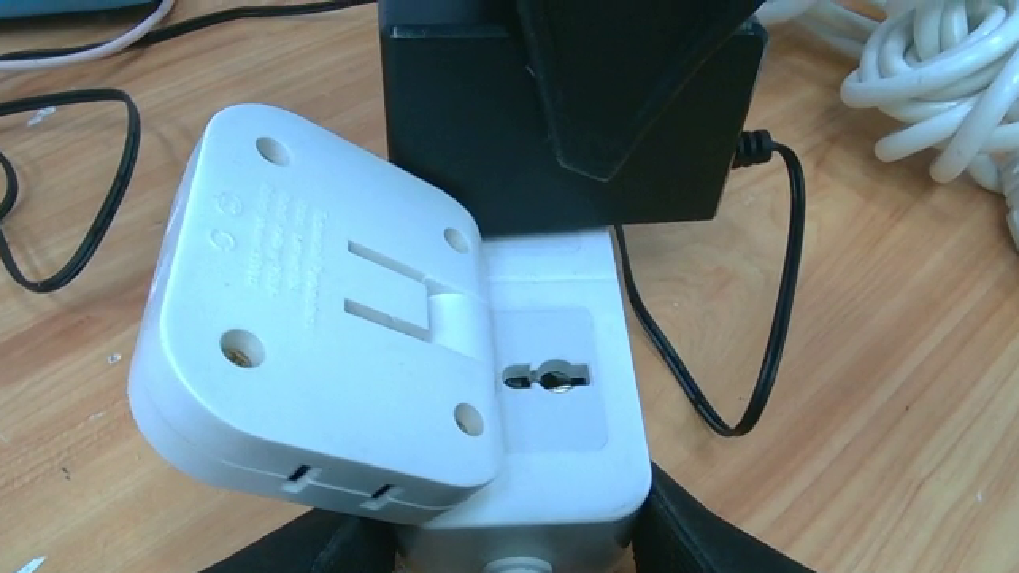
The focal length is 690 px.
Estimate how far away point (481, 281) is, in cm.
12.9
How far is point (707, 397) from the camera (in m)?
0.175
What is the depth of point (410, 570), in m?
0.132
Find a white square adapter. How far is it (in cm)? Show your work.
Pixel: (384, 369)
Opposite edges: (156, 272), (648, 457)
Apparent size = sqrt((648 - 156)^2 + (457 - 272)^2) = 526 px
True size ≈ 8.3 cm
Depth = focal length * true size / apparent size = 690 * 8.3 / 526 = 10.9 cm
